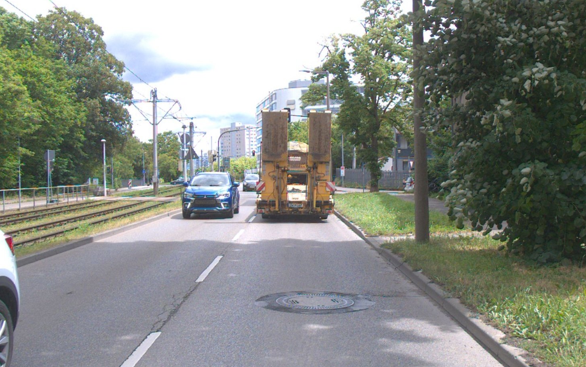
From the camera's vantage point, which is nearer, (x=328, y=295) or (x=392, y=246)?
(x=328, y=295)

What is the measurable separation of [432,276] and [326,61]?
119ft

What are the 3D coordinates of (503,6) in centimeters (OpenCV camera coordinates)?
(312, -250, 947)

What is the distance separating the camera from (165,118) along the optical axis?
51.2m

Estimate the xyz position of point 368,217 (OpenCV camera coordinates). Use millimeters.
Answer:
(2142, 924, 18304)

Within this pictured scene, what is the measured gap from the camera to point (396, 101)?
44382 mm

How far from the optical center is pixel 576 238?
31.3 feet

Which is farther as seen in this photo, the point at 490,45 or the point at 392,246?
the point at 392,246

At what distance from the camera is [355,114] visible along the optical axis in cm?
4318

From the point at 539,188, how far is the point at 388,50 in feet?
119

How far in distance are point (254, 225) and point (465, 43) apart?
11455mm

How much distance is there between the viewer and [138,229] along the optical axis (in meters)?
18.4

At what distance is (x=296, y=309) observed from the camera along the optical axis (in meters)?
7.36

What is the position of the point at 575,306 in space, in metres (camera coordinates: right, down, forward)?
(2.69, 1.11, 6.09)

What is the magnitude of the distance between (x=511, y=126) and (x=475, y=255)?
2.10m

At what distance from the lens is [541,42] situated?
8.91 metres

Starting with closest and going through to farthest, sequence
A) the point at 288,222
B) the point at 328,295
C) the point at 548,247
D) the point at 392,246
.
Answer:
1. the point at 328,295
2. the point at 548,247
3. the point at 392,246
4. the point at 288,222

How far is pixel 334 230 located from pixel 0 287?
13.9 meters

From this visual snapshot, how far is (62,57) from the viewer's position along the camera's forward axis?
63105 mm

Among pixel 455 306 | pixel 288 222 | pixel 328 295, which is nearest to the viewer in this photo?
pixel 455 306

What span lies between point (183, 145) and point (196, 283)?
28.9 metres

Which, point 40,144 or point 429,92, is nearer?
point 429,92

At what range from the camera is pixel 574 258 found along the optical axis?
921 cm
